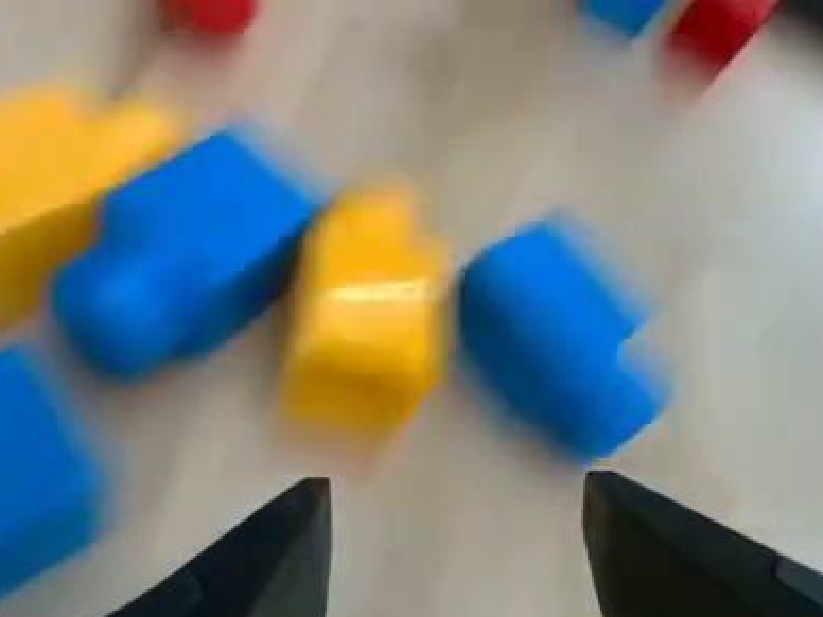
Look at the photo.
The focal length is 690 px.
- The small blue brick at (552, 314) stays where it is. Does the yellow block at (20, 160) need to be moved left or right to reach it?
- Right.
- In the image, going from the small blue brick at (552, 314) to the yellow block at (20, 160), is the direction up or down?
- Up.
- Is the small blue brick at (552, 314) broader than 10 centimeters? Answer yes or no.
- No.
